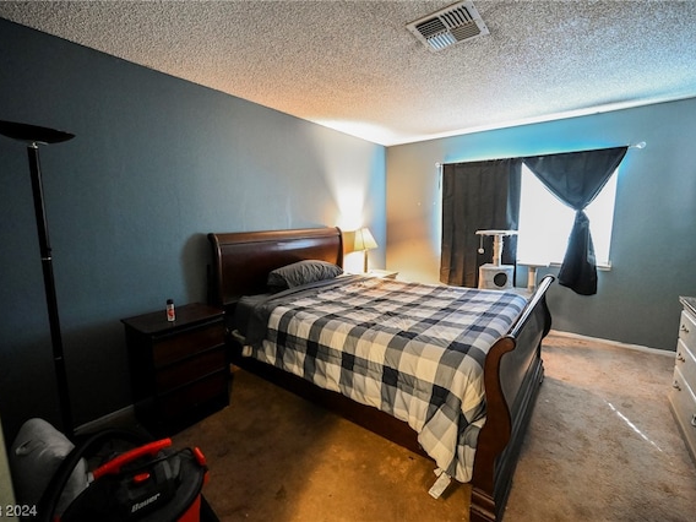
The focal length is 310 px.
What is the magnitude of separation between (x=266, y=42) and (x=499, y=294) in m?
2.56

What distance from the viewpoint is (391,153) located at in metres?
4.68

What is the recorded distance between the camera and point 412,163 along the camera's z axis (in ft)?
14.7

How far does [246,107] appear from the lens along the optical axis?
2.90 metres

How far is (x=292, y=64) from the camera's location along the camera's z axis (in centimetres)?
220

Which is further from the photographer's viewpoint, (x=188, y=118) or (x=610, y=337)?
(x=610, y=337)

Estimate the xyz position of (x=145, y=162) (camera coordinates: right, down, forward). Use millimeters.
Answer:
(-1456, -712, 2311)

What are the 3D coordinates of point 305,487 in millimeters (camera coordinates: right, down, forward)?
(-215, 1175, 1619)

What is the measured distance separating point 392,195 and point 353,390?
137 inches

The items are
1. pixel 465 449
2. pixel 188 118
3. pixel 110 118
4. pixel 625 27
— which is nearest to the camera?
pixel 465 449

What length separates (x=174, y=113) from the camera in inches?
96.4

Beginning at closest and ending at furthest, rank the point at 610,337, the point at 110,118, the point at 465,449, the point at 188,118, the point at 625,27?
the point at 465,449
the point at 625,27
the point at 110,118
the point at 188,118
the point at 610,337

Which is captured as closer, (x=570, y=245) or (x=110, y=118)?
(x=110, y=118)

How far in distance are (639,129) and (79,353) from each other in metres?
5.06

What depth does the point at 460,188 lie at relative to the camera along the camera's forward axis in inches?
159

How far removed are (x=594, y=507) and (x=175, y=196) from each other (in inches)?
127

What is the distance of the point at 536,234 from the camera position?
3644 millimetres

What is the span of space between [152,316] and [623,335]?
439cm

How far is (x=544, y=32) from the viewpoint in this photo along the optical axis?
1772 millimetres

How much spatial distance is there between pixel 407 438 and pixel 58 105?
111 inches

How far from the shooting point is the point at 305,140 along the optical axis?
346 cm

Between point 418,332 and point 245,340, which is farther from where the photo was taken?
point 245,340

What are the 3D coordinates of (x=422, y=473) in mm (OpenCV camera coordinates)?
(407, 1156, 1659)
